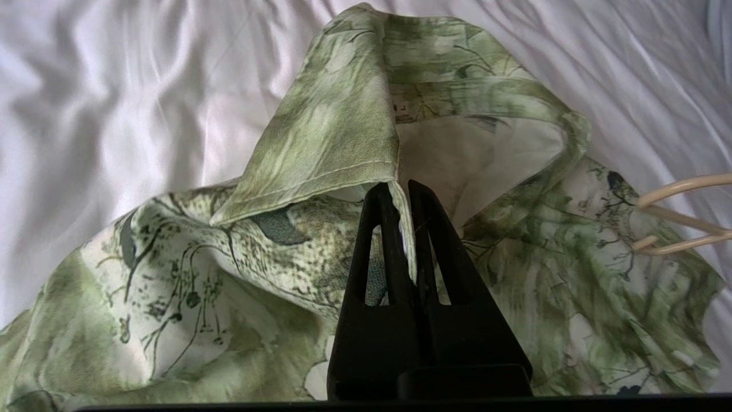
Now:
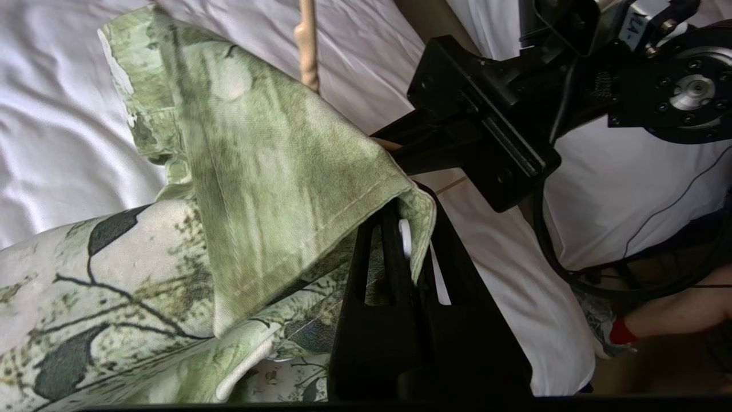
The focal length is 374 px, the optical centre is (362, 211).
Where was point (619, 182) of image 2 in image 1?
out of view
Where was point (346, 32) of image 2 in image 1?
[653, 35]
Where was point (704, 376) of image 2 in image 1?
out of view
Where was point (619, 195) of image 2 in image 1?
out of view
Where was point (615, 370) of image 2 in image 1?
out of view
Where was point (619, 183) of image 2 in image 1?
out of view
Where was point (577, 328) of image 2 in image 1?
out of view
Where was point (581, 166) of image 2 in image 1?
out of view
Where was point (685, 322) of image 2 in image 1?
out of view
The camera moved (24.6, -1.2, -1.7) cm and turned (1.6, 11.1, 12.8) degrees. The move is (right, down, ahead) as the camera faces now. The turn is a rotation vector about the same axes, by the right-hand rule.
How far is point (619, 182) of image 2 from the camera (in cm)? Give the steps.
In image 1: out of view, so can't triangulate
Estimated depth ≈ 92.1 cm
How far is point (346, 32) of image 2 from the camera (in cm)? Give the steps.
In image 1: (653, 35)
Lens distortion: small
With the camera's turn undone = (653, 35) rotated by (-1.6, -11.1, -12.8) degrees = (511, 20)
Disparity in x = 511 - 346 = 165 px
Pixels from centre = 511 - 362 = 149 px
Depth = (focal length · move right - pixels from centre · move ahead) / disparity = (374 · 24.6 - 149 · (-1.7)) / 165 = (9200.4 - (-253.3)) / 165 = 9453.7 / 165 = 57.3 cm
